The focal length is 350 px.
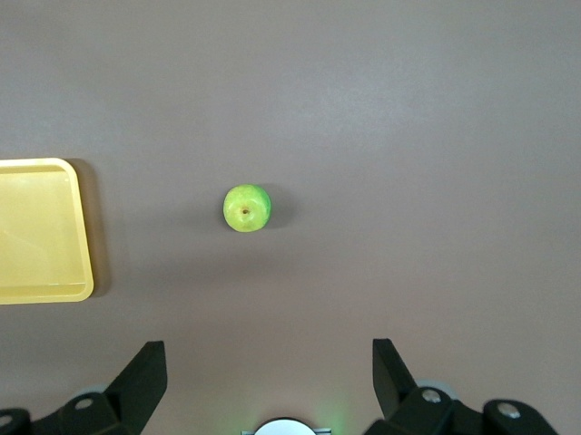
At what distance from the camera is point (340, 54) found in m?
0.586

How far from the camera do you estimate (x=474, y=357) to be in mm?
690

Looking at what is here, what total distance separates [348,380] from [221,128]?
0.547 meters

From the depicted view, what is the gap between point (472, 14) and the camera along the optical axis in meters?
0.569

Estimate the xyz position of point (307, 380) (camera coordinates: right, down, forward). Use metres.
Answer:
(0.030, 0.326, 0.707)

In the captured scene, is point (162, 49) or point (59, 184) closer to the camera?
point (162, 49)

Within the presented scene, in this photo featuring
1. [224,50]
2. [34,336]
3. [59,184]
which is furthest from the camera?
[34,336]

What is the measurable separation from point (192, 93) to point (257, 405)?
622 millimetres

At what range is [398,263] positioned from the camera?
65.5cm

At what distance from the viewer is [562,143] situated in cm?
60.6

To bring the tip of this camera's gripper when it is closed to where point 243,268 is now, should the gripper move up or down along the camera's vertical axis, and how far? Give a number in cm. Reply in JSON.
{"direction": "down", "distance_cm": 3.4}

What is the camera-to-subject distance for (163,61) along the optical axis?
594 mm

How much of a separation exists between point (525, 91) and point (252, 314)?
0.628 meters

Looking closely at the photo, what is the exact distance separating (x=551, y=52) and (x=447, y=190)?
0.278 meters

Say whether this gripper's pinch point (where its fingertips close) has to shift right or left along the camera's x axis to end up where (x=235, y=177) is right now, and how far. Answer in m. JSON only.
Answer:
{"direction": "left", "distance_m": 0.091}

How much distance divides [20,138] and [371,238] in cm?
66.0

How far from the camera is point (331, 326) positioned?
0.683 meters

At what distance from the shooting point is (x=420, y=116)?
1.978 feet

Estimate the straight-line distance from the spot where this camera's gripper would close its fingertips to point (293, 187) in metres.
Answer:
0.483

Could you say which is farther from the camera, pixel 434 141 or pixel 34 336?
pixel 34 336

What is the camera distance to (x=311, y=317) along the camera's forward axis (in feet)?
2.231

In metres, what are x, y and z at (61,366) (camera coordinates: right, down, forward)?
(-0.474, 0.303, 0.713)

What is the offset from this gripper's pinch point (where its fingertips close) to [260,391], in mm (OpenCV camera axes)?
(-54, 293, 551)

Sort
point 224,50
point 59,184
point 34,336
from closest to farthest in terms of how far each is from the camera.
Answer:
point 224,50 → point 59,184 → point 34,336

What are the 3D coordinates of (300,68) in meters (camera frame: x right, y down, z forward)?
(0.014, -0.255, 0.591)

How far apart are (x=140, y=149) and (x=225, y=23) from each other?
0.861 ft
